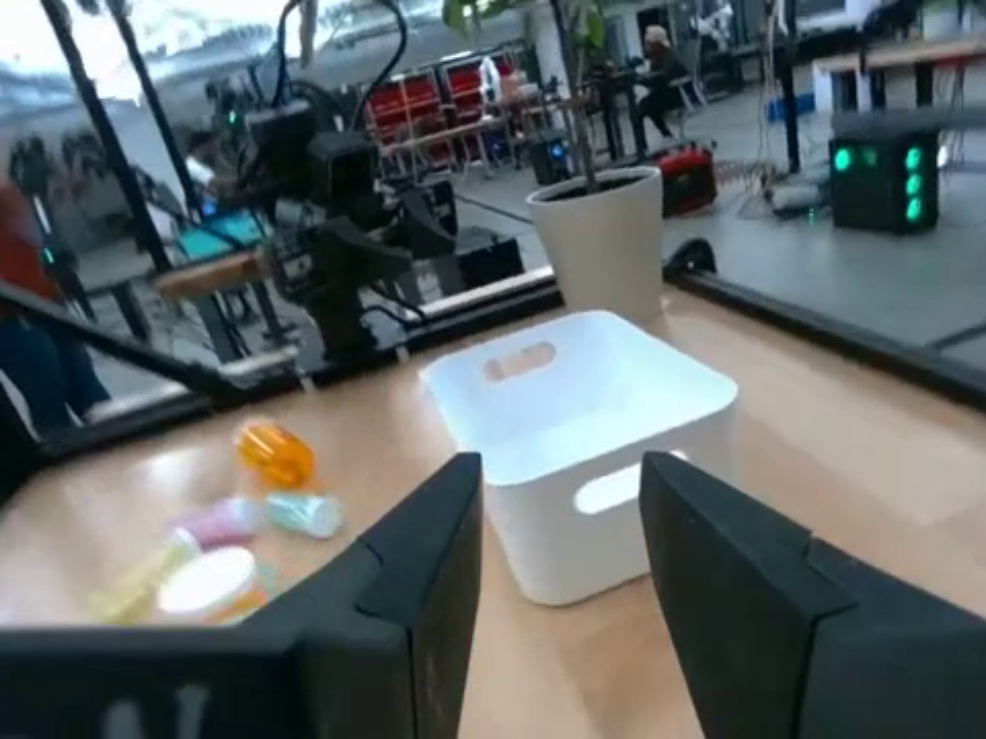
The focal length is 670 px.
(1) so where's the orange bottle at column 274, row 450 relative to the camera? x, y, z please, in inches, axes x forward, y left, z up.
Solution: (20.6, 7.3, -2.5)
